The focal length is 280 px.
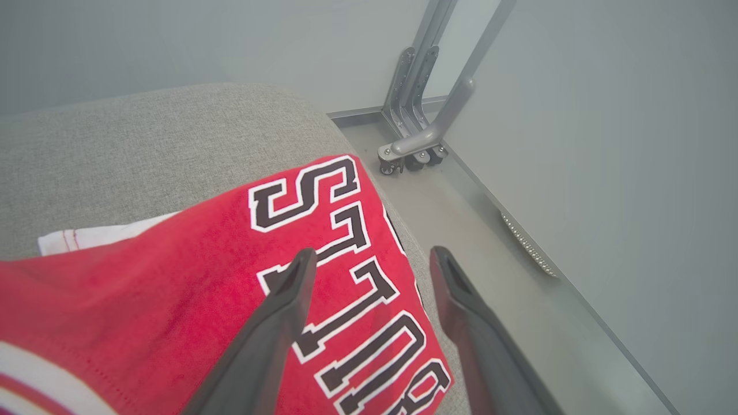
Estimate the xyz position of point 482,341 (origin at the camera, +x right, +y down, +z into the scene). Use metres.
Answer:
(0.026, 0.031, 0.064)

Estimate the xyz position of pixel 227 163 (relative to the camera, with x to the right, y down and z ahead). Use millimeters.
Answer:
(-111, -34, 227)

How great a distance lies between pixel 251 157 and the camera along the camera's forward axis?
0.236 metres

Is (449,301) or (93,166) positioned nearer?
(449,301)

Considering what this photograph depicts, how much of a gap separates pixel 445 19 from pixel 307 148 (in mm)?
456

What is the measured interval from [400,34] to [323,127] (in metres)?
0.392

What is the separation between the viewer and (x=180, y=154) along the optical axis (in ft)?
0.731

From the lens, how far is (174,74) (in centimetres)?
45.5

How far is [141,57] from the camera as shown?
1.355 ft

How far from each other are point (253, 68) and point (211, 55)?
7.0 cm

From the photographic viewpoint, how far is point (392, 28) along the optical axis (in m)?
0.540

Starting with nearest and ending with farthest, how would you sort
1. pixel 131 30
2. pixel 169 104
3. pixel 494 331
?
pixel 494 331 → pixel 169 104 → pixel 131 30

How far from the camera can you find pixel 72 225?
172 mm

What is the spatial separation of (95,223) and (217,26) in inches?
14.75

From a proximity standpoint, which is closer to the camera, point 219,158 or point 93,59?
point 219,158

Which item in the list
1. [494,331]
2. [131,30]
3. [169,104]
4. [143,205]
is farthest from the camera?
[131,30]

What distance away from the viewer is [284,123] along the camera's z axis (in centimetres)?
27.2

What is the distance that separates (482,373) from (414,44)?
651 millimetres

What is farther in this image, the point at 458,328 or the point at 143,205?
the point at 143,205

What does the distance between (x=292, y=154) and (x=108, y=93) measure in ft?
1.344

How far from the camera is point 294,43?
49.1cm

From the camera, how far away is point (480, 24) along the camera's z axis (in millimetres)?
539

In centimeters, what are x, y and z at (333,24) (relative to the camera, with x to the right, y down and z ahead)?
(-5.8, -31.4, 48.8)
